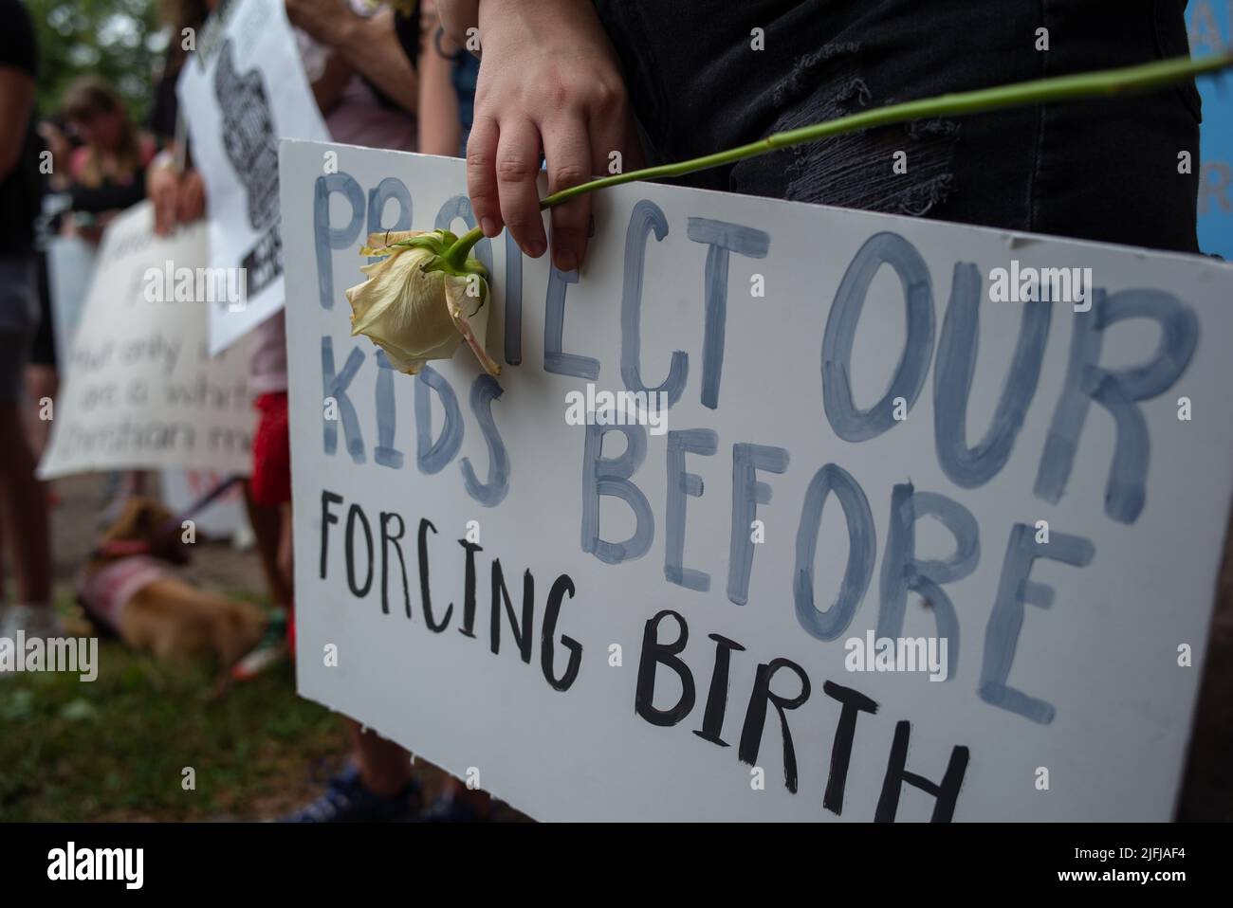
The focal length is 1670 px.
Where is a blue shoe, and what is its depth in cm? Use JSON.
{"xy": [358, 804], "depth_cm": 282.1}
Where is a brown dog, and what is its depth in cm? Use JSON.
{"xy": [161, 594], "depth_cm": 378.7}
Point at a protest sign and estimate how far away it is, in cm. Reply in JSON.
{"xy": [151, 365], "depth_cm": 355.2}
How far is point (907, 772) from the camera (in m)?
1.992
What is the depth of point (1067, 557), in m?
1.913
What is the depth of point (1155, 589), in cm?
188.4
